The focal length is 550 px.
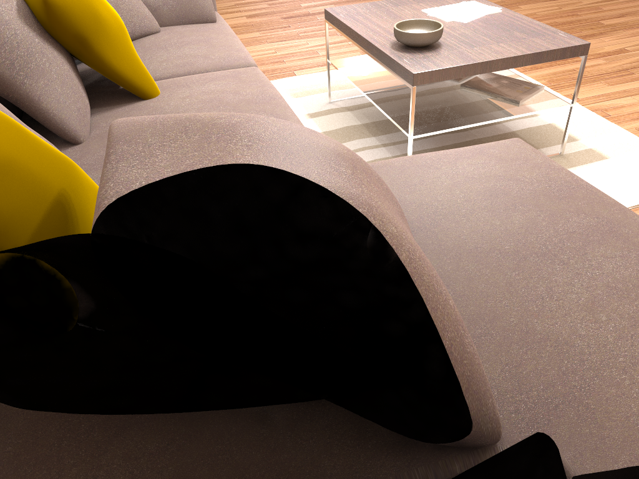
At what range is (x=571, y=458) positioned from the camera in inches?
35.0

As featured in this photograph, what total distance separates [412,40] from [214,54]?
891 mm

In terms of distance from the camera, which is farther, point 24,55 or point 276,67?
point 276,67

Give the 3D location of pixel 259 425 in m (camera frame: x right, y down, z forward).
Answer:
(-0.10, 0.31, 0.94)

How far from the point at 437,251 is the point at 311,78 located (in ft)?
9.01

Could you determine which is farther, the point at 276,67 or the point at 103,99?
the point at 276,67

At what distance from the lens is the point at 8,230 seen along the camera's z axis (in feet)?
3.39

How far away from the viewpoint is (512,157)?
5.46 feet

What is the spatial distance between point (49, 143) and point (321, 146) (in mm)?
1047

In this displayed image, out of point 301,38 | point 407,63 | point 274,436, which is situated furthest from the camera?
point 301,38

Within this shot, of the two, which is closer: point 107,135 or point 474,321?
point 474,321

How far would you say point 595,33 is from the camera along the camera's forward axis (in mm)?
4244

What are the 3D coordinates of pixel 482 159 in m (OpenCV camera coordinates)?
(0.48, -0.24, 1.64)

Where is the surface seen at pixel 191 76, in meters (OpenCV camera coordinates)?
(-0.54, -0.69, 2.32)

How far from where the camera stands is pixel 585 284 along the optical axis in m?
1.16

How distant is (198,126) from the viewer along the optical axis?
3.45 ft

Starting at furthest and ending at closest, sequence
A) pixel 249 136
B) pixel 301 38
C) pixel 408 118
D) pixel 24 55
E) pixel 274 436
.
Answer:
pixel 301 38, pixel 408 118, pixel 24 55, pixel 249 136, pixel 274 436

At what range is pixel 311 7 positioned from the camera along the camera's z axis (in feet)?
17.2

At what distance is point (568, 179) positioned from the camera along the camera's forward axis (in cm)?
155

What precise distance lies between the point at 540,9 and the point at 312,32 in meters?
2.02

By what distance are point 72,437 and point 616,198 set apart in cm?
234

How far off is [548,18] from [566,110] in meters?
1.89

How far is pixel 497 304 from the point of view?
1.12 metres
